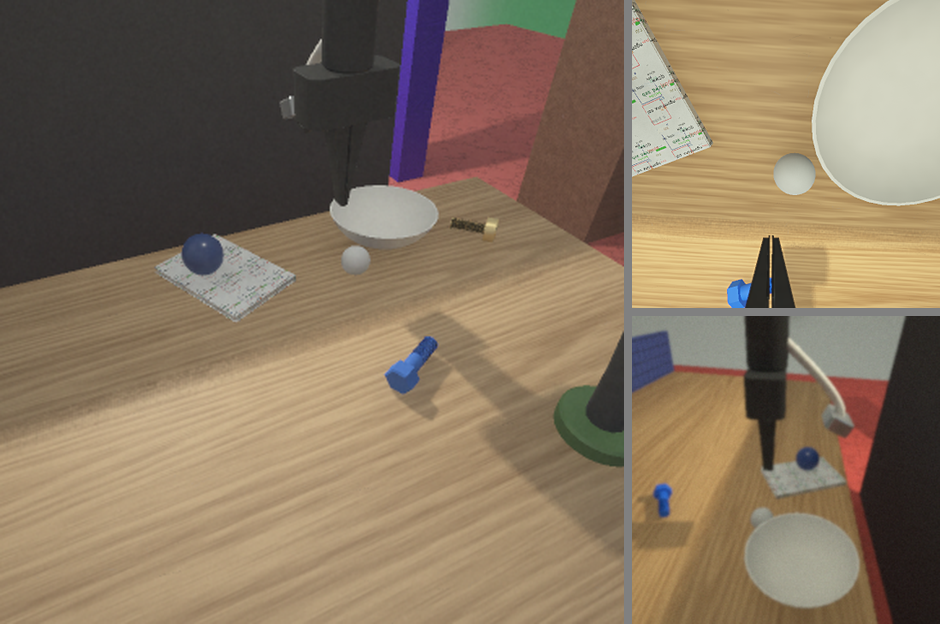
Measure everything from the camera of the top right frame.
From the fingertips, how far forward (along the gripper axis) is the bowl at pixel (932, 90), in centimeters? 11.5
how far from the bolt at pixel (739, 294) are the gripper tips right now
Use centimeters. 23.3
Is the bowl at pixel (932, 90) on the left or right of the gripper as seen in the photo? right
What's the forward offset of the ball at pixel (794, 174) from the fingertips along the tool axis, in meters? 0.077
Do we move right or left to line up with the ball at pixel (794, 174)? right
